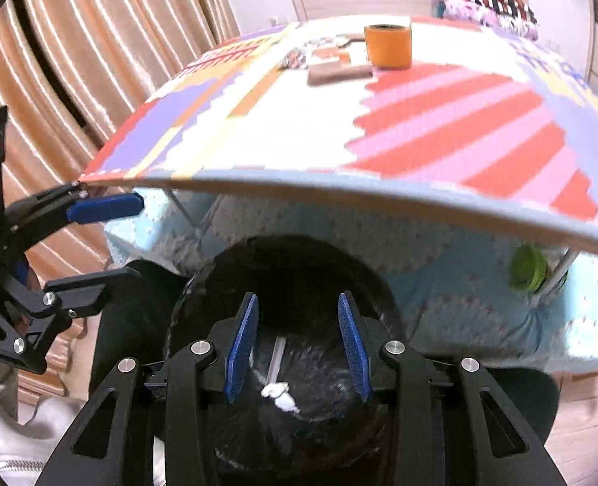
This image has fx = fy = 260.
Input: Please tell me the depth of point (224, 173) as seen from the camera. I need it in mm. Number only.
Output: 158
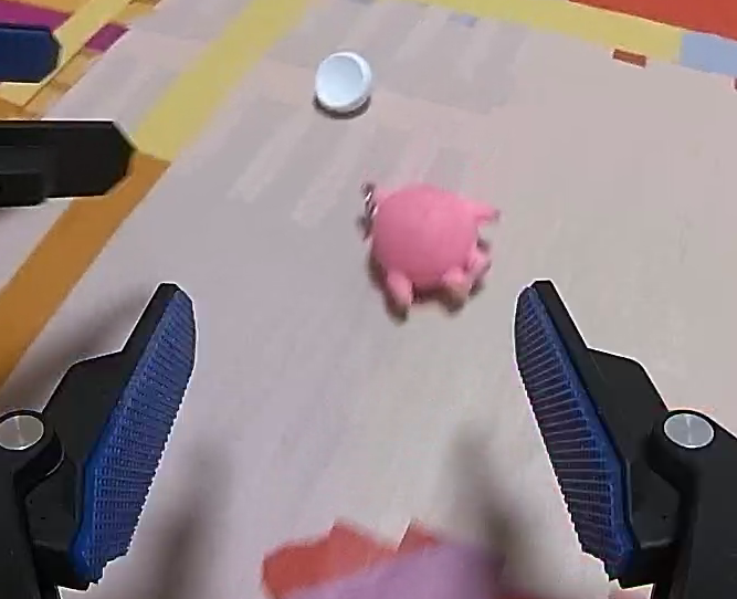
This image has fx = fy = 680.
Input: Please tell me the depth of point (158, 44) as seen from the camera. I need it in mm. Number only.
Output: 271
